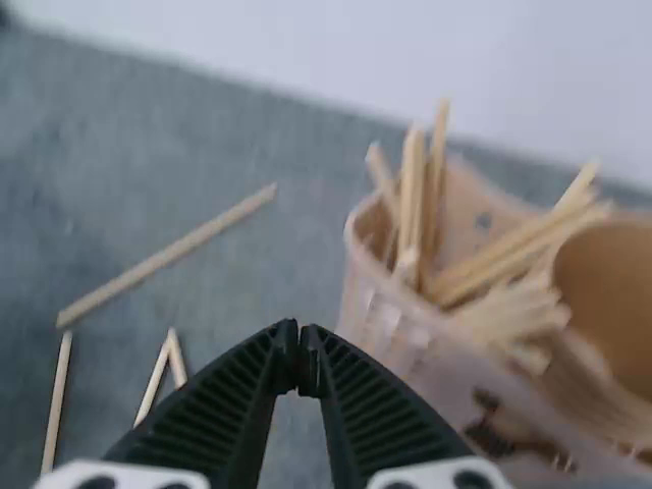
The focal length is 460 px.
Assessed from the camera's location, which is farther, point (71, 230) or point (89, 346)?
point (71, 230)

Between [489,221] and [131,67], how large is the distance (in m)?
0.40

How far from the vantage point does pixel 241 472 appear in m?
0.08

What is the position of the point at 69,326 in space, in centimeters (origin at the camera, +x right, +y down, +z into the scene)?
(-18.4, 5.6, 31.8)

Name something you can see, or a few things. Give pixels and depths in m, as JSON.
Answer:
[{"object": "basket", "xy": [408, 307], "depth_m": 0.181}]

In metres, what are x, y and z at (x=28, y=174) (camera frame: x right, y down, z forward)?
(-0.255, -0.058, 0.381)

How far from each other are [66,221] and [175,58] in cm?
21.6

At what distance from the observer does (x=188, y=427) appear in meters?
0.09

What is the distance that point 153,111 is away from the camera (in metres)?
0.43

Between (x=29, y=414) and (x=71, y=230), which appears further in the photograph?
(x=71, y=230)

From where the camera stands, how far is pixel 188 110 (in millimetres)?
438

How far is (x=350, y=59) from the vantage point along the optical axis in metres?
0.44

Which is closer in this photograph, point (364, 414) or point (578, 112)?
point (364, 414)

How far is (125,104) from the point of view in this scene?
0.43 m

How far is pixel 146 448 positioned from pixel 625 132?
0.46 m

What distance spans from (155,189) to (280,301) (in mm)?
146

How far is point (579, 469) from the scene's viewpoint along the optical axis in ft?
0.60

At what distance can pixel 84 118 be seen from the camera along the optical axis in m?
0.42
